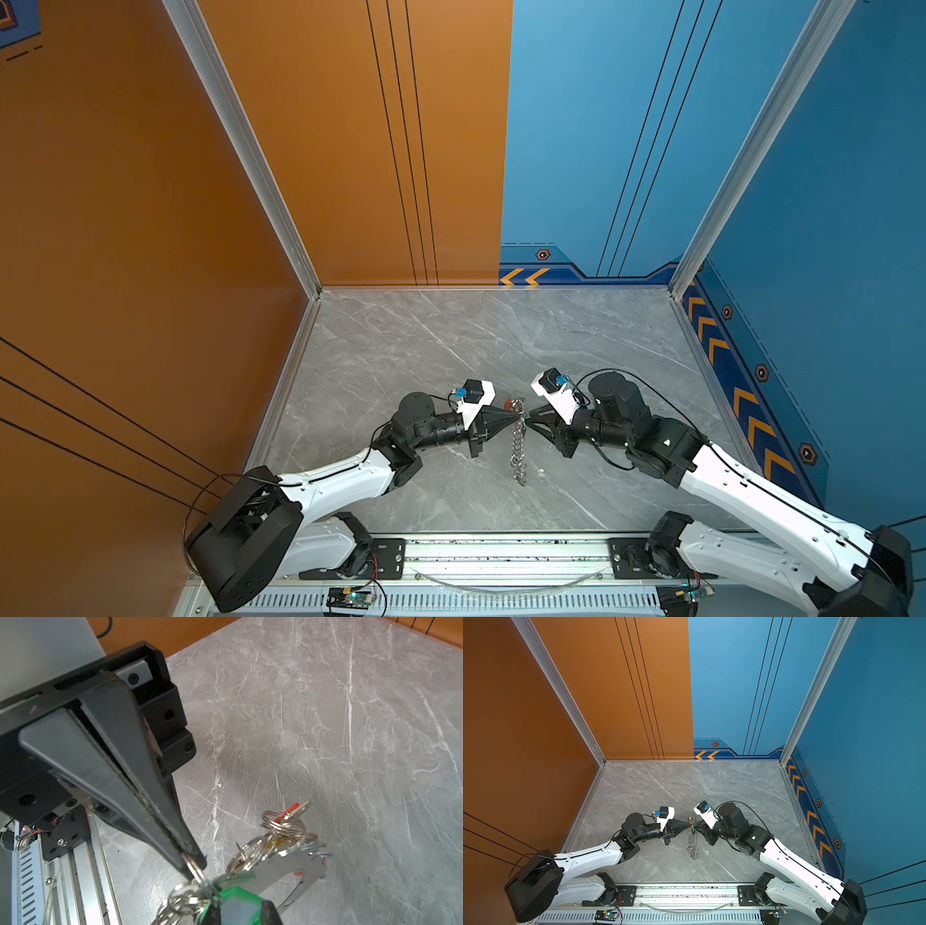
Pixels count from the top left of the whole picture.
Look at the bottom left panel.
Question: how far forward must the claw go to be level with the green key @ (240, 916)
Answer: Roughly 0.3 in.

